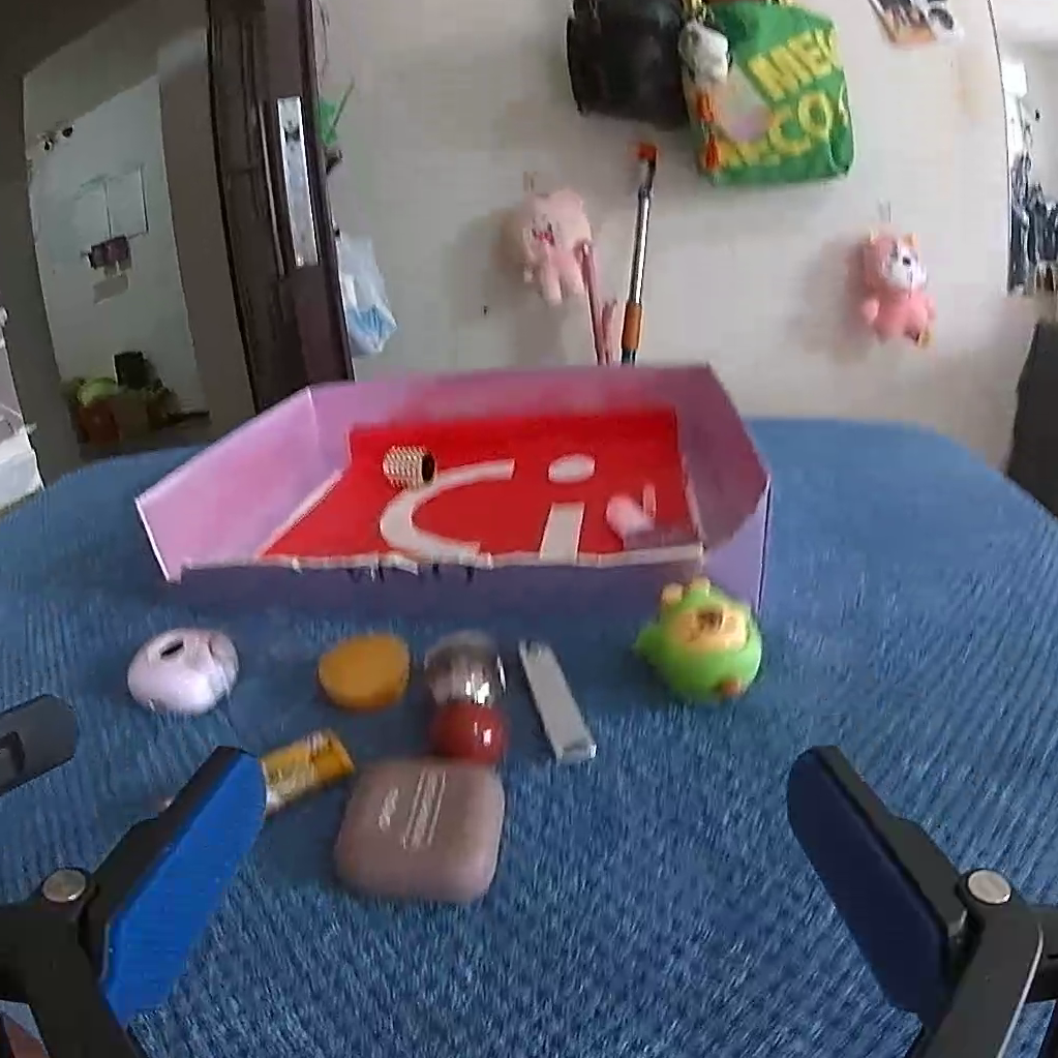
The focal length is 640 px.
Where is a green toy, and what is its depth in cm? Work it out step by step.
Pixel: (703, 643)
Edge pixels: (657, 615), (753, 678)
Apparent span = sqrt((753 - 657)^2 + (678 - 615)^2) = 115 px
True span ≈ 4.3 cm
Depth = focal length * true span / apparent span = 640 * 4.3 / 115 = 23.9 cm
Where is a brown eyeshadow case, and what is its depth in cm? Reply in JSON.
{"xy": [421, 829], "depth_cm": 17.2}
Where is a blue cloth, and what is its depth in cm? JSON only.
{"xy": [657, 1002], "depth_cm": 13.3}
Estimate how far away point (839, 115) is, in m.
0.844
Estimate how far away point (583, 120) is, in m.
1.065
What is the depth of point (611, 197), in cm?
114.0
